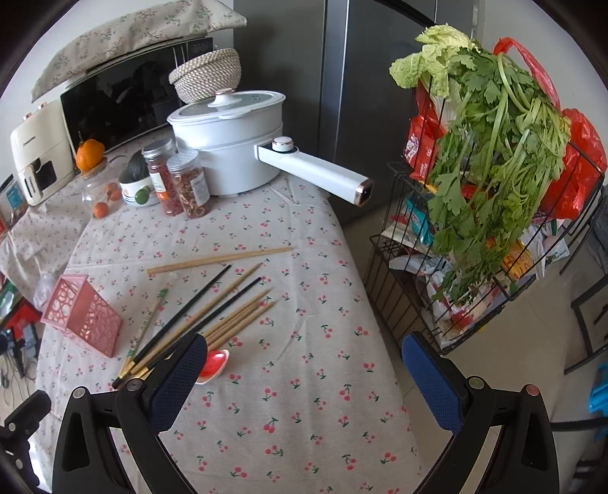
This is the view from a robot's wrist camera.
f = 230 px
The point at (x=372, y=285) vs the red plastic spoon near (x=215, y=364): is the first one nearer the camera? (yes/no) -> No.
